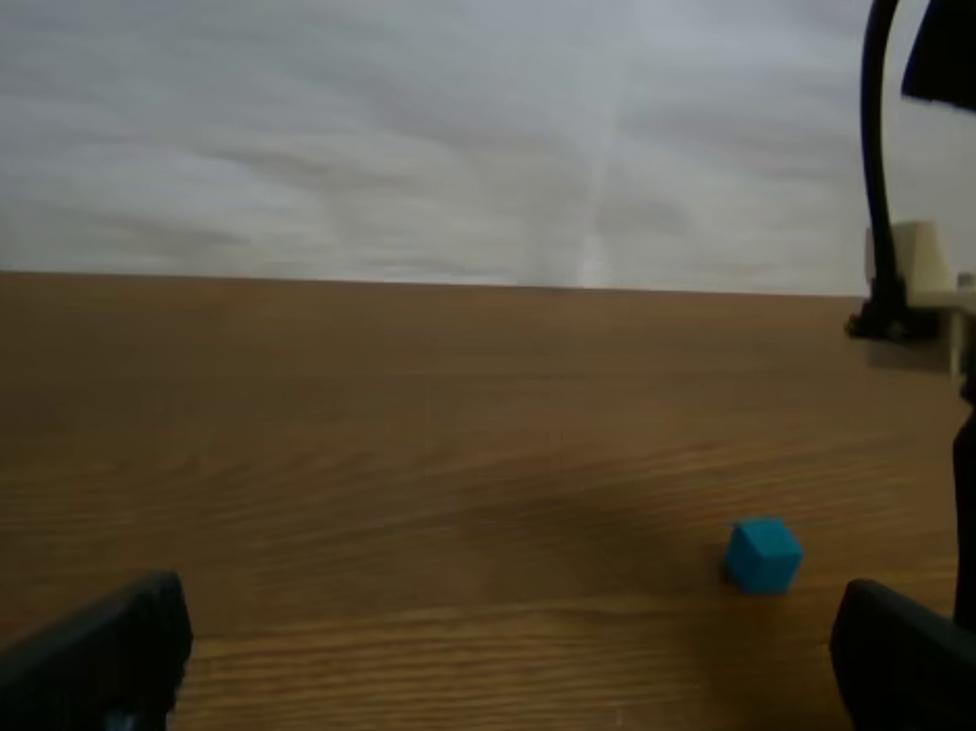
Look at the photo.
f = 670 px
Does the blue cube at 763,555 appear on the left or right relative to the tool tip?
Right
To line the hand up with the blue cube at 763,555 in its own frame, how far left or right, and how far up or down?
Right by 12.6 centimeters, then down by 16.1 centimeters
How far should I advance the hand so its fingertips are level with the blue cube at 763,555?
Approximately 19.7 centimeters
